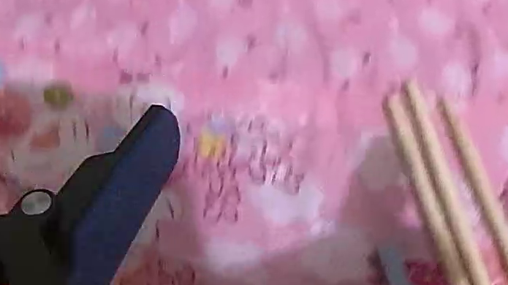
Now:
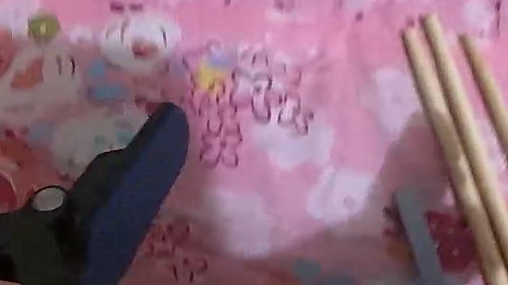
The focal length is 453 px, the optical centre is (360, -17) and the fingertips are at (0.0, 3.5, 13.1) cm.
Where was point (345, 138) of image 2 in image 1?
[332, 197]
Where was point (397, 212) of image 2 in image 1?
[379, 262]
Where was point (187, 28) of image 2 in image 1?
[189, 96]
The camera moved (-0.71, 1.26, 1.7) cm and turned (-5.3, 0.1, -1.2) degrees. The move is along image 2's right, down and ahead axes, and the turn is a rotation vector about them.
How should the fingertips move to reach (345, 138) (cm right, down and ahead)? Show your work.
Match in image 1: (332, 197)
Lens distortion: too large to triangulate
Estimated depth ≈ 14.4 cm
Right of the camera ≈ -0.5 cm
Down from the camera ≈ 5.1 cm
From the fingertips = (right, down, depth) - fingertips = (-0.5, 5.1, 14.4) - (0.0, 3.5, 13.1) = (-0.5, 1.6, 1.3) cm
Between the fingers? no
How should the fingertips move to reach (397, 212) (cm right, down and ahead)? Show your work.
Match in image 1: (379, 262)
Lens distortion: noticeable, but triangulation still works here
Without the rotation = (379, 262) rotated by (5.3, -0.1, 1.2) degrees = (372, 207)
Parallax in x = 372 - 397 = -25 px
Pixels from centre = 372 - 360 = 12 px
Depth = (focal length · move right - pixels from centre · move ahead) / parallax = (453 · (-0.71) - 12 · 1.7) / (-25) = (-321.63 - 20.4) / (-25) = -342.03 / (-25) = 13.7 cm
Right of the camera ≈ 1.2 cm
Down from the camera ≈ 7.6 cm
From the fingertips = (right, down, depth) - fingertips = (1.2, 7.6, 13.7) - (0.0, 3.5, 13.1) = (1.2, 4.1, 0.6) cm
Between the fingers? no
